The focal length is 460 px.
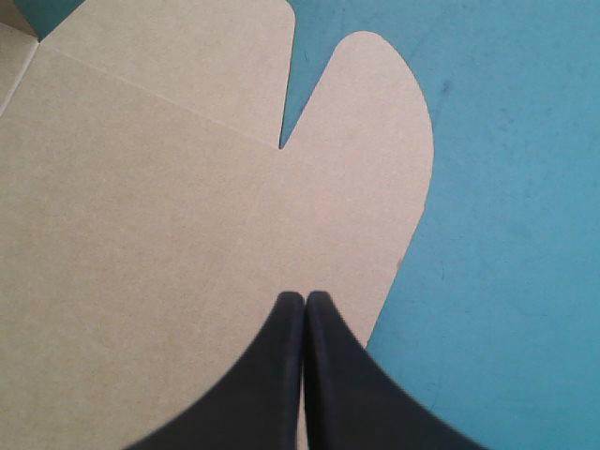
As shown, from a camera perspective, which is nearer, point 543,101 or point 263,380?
point 263,380

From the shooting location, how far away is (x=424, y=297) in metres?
0.287

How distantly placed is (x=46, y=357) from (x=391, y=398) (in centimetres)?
27.9

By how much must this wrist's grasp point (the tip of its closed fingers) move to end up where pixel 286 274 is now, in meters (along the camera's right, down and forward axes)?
(-0.009, 0.012, 0.168)

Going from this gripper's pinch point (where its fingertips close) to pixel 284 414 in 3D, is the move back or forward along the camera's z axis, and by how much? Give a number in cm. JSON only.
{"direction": "back", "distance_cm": 5.5}

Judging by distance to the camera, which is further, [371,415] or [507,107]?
[507,107]

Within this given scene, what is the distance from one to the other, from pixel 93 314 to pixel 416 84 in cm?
25.3

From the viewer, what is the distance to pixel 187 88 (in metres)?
0.311

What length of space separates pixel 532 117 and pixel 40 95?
12.77 inches

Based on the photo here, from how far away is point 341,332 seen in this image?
9.6 centimetres

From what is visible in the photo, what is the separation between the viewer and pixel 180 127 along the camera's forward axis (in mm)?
307

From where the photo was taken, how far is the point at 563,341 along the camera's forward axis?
28.2 centimetres

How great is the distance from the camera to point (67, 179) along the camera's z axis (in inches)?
11.93

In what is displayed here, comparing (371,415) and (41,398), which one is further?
(41,398)

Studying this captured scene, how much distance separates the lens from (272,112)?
1.007 ft

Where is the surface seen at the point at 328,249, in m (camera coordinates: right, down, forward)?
(0.019, 0.030, 0.292)

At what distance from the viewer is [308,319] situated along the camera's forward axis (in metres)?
0.101

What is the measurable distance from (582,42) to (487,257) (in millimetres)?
159

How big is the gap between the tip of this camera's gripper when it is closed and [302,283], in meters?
0.168

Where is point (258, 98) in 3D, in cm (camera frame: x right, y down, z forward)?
(-2.7, -6.9, 30.9)

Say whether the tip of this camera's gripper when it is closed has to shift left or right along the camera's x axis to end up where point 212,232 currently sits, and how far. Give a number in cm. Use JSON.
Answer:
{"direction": "left", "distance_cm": 5.7}

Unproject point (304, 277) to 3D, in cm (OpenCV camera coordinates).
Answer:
(0.3, 4.6, 29.0)

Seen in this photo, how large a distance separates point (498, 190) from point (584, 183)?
0.054 metres

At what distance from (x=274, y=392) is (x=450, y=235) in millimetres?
240

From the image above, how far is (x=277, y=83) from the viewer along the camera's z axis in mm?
310
